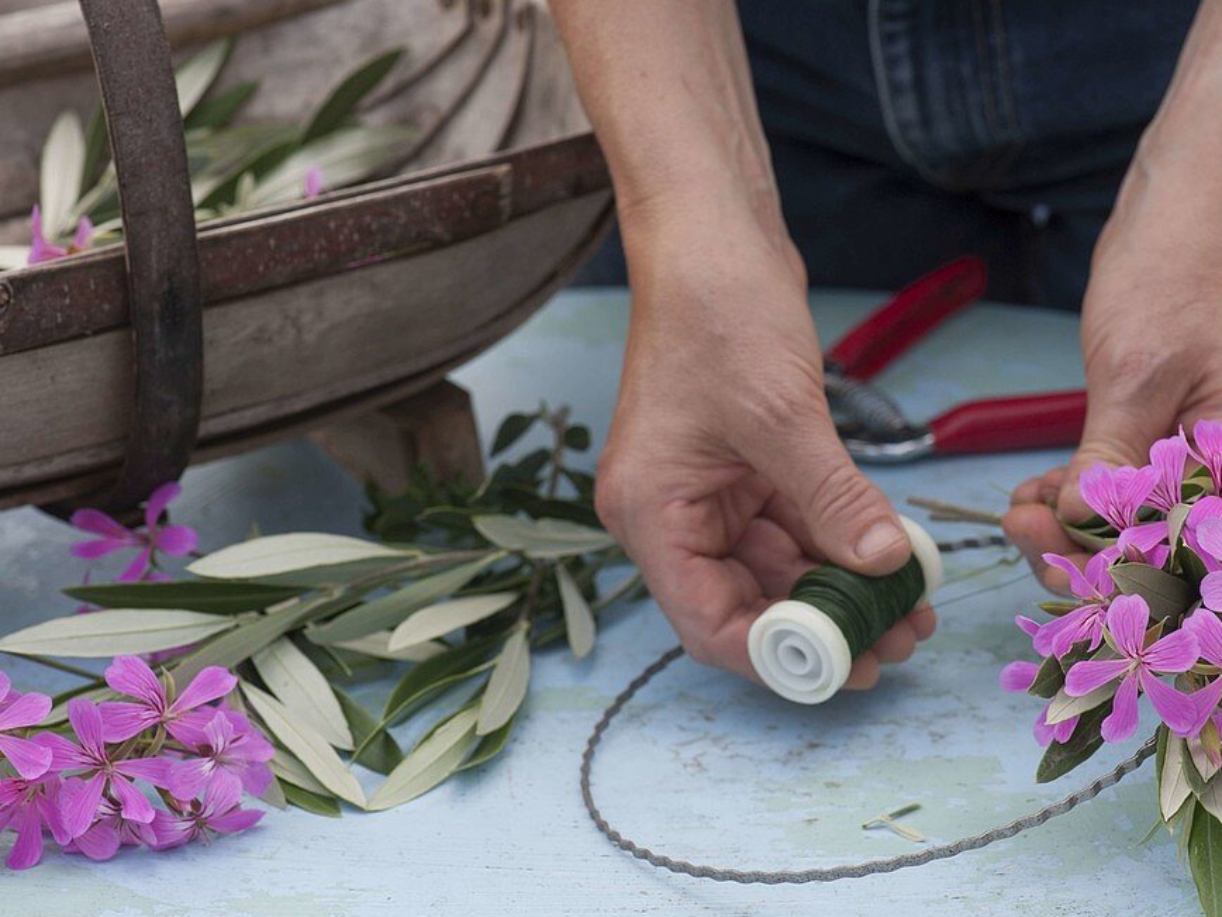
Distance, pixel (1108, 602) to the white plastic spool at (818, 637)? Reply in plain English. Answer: Somewhere around 9.2 cm.
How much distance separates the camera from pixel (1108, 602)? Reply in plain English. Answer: I'd say 64.2 cm.
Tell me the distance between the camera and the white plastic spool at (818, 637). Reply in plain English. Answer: 69.2 cm.
